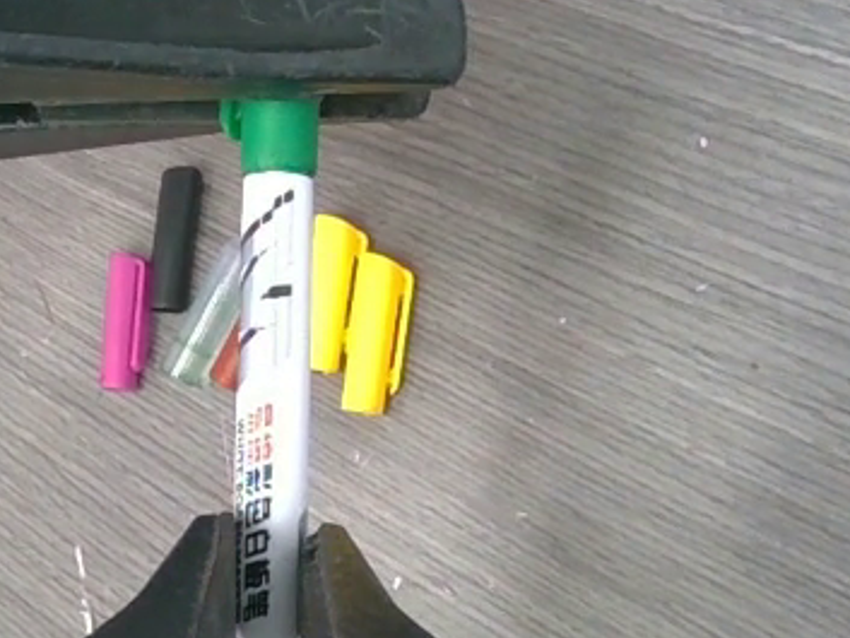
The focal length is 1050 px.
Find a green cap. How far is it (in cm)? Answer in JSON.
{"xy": [273, 123], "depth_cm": 14.3}
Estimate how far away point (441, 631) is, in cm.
26.2
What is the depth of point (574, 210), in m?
0.259
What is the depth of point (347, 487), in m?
0.277
